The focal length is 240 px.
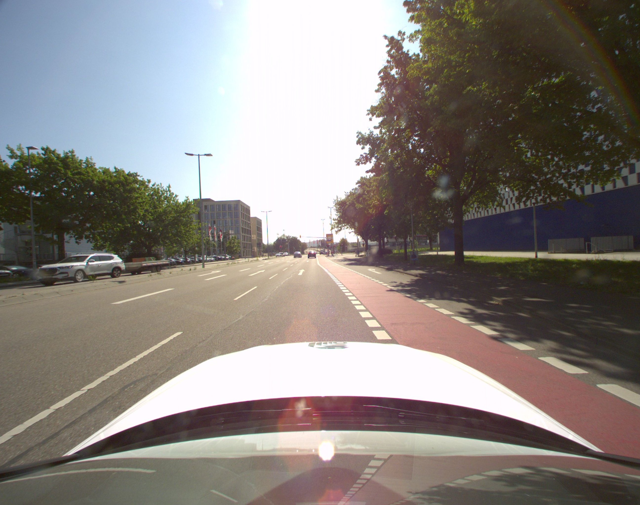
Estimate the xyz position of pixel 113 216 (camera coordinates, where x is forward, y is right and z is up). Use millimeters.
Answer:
(22325, -19690, 3226)

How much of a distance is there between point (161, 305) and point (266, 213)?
4576 cm

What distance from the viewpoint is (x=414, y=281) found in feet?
37.6

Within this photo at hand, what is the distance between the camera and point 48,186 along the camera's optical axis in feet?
63.0

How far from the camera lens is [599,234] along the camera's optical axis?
65.3 feet

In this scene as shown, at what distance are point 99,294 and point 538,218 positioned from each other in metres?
35.5

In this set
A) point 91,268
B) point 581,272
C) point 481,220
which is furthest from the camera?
point 481,220

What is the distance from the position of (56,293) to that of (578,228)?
3517cm

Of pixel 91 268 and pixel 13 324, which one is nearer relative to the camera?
pixel 13 324

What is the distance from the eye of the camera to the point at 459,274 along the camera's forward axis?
42.8ft

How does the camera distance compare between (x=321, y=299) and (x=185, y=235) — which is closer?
(x=321, y=299)

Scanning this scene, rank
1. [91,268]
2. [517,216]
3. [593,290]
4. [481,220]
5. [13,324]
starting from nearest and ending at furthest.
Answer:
[13,324], [593,290], [91,268], [517,216], [481,220]

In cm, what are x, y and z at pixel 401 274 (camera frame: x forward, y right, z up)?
(1501, 483, -146)

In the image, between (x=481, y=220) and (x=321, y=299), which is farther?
(x=481, y=220)

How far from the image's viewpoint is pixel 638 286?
7.06 m

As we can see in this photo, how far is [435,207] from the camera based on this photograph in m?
17.5

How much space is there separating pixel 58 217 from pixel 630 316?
31.3 metres

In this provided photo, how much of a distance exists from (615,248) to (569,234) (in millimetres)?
3689

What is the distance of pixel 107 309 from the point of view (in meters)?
6.82

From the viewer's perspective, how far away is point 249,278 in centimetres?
1411

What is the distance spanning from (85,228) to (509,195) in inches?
1866

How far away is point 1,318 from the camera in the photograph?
5.83 meters

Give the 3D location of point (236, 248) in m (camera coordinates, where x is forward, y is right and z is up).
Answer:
(67.47, -24.88, 0.71)
